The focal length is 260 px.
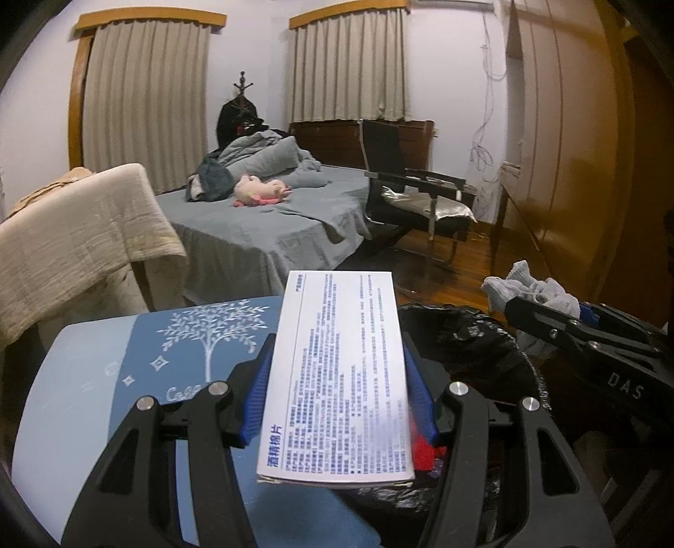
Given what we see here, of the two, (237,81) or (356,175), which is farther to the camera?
(237,81)

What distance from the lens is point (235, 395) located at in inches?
2.94

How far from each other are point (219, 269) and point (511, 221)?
57.65 inches

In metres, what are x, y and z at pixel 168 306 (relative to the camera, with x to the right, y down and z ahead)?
(-0.534, 0.091, 0.680)

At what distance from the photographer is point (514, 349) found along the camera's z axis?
0.322m

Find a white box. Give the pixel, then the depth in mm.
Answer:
(337,371), 97 mm

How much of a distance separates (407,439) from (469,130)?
105.69 inches

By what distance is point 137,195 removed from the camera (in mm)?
512

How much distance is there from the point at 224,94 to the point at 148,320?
3.123 metres

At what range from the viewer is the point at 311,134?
2.762 meters

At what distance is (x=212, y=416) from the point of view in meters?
0.061

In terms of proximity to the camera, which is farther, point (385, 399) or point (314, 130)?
point (314, 130)

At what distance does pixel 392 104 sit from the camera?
7.098 ft

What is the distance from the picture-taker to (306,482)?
2.55 inches

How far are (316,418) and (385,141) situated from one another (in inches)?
61.68

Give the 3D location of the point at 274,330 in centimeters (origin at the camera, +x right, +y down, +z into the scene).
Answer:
(-10.4, 8.6, 40.1)

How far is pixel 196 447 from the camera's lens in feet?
0.161

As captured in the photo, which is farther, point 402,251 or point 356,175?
point 356,175
